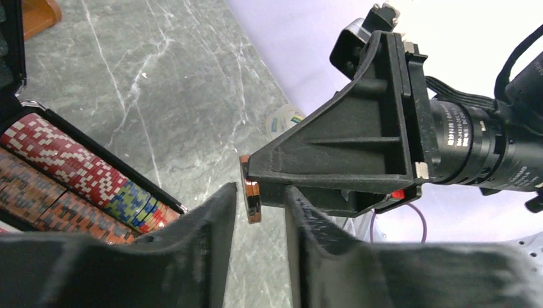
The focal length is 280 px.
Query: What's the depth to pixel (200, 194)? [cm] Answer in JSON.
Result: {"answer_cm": 40.5}
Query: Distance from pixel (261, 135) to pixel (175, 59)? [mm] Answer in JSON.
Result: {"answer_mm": 212}
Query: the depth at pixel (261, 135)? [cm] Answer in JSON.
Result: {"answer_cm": 56.5}
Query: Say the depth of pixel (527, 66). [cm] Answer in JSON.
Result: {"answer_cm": 16.4}
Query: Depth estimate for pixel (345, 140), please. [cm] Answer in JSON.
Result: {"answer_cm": 14.5}
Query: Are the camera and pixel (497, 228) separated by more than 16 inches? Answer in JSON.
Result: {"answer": true}
